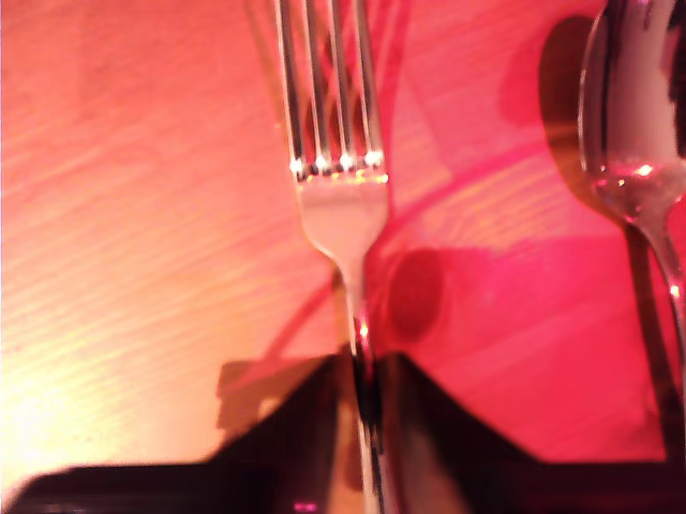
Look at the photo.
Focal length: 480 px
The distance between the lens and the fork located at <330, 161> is 14.3 centimeters.
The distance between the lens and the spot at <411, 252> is 14.4 centimeters.
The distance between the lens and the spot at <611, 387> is 14.3 centimeters.
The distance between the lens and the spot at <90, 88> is 14.5 centimeters.
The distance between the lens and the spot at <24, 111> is 14.5 centimeters.
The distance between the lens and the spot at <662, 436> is 14.3 centimeters.
